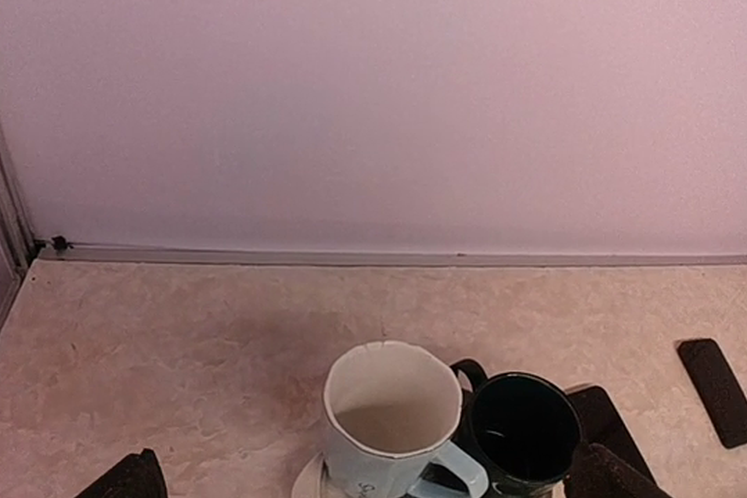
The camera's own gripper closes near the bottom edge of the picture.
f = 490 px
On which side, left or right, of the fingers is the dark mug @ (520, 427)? Right.
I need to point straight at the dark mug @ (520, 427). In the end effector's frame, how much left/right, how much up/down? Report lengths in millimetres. 126 millimetres to the right, 194 millimetres down.
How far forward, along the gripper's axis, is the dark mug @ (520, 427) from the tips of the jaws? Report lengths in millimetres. 184 millimetres.
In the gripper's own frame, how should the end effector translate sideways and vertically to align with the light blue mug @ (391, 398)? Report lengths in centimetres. 2.3 centimetres to the right, 15.1 centimetres down.
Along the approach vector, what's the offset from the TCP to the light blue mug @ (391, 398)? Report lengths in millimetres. 180 millimetres.
